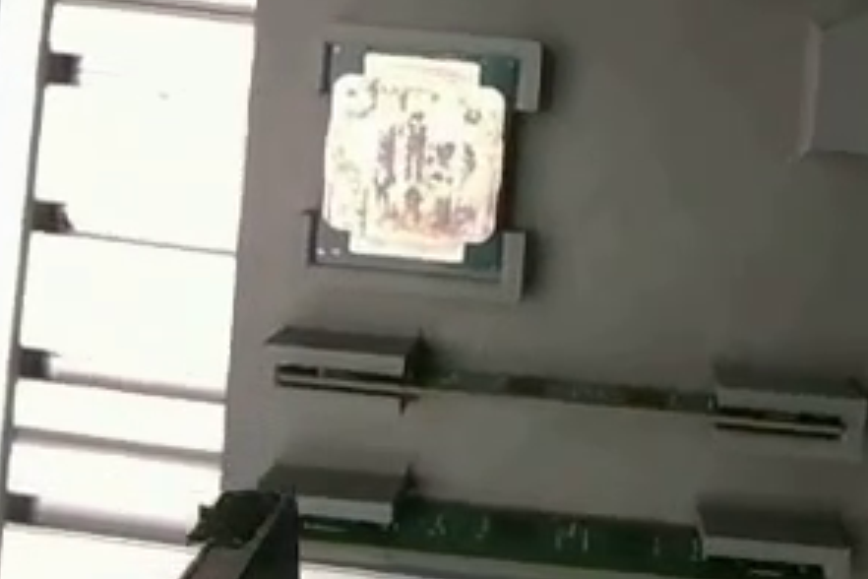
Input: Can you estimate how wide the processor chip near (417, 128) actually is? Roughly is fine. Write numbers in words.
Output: Four centimetres
